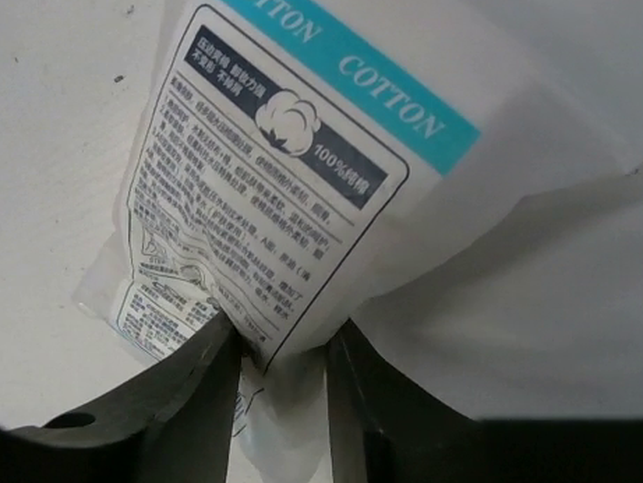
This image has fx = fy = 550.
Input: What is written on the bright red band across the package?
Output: The band is blue, and it says COTTON.
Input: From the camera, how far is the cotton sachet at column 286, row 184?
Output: Around 11.0 cm
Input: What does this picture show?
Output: A dark two-fingered gripper is at a crinkled, translucent plastic package with printed text, against a pale surface.
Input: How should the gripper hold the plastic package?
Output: Pinch it gently, without tearing the plastic.
